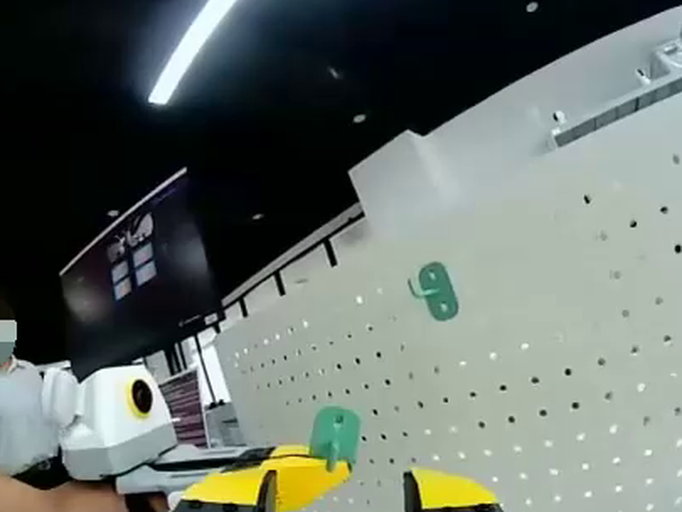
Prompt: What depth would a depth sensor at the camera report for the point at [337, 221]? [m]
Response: 3.96 metres.

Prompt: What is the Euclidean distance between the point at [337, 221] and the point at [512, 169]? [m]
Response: 2.04 metres.

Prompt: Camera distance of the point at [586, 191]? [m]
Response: 0.19 metres.

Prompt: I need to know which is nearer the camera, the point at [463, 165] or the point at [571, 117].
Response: The point at [571, 117].

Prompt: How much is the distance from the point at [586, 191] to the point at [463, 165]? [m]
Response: 2.77 metres.

